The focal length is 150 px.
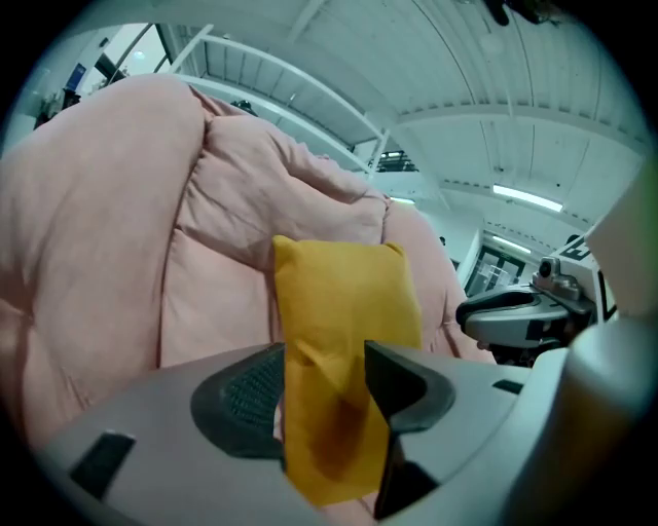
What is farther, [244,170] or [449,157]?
[449,157]

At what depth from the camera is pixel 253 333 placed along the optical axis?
0.528ft

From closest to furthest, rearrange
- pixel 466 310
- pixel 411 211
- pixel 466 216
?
pixel 466 310 → pixel 411 211 → pixel 466 216

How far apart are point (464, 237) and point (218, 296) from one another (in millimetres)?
5088

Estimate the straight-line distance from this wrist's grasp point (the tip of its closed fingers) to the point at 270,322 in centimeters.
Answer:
10.6

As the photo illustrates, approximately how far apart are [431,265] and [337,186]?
0.823 feet

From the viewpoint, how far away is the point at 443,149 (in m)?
2.082

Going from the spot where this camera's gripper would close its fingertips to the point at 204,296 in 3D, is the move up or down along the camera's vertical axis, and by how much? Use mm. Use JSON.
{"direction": "up", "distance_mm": 21}

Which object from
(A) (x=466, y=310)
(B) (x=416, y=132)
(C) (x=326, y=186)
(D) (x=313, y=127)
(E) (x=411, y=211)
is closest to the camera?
(A) (x=466, y=310)

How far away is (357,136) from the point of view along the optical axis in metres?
1.520

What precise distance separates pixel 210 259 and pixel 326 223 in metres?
0.158

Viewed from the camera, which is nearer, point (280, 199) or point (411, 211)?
point (280, 199)

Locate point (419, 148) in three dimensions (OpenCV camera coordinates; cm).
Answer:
(175.6, -222.6, 231.8)

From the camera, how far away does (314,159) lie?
0.214 meters

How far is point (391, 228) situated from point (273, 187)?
274 millimetres

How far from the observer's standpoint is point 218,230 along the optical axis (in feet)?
0.494

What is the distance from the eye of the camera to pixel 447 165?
245.2cm

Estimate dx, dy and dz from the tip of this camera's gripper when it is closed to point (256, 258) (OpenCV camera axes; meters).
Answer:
(-0.098, -0.061, 0.076)

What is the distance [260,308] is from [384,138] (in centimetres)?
201.4

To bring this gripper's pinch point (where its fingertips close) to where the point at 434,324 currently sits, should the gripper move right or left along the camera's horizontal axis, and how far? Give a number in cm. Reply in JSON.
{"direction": "right", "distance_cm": 19.7}

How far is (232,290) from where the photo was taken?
0.158m

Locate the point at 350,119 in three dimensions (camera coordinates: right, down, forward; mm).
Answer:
(226, -1490, 1251)

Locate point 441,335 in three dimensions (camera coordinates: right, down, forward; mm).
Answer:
(216, 135, 244)

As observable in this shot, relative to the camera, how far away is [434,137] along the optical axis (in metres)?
1.925

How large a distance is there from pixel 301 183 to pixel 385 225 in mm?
229

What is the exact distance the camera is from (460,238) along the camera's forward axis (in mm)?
3498

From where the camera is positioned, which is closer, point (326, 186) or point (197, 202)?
point (197, 202)
